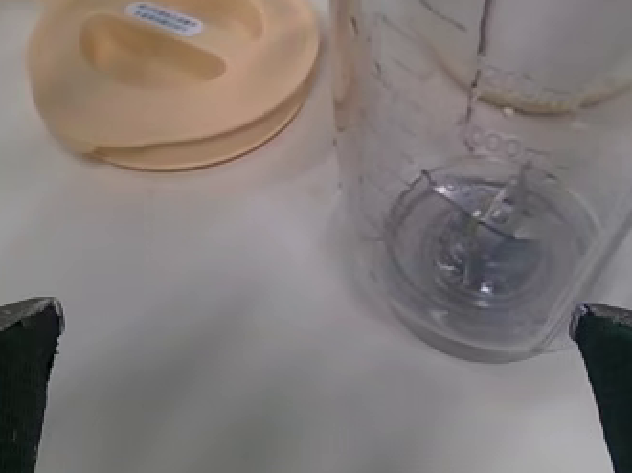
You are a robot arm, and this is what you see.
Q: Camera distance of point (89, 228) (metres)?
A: About 0.282 m.
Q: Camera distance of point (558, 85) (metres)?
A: About 0.143 m.
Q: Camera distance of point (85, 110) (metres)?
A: About 0.298 m.
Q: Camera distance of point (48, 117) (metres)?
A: About 0.298 m.
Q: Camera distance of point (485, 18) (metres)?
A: About 0.143 m.
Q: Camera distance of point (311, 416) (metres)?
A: About 0.234 m.
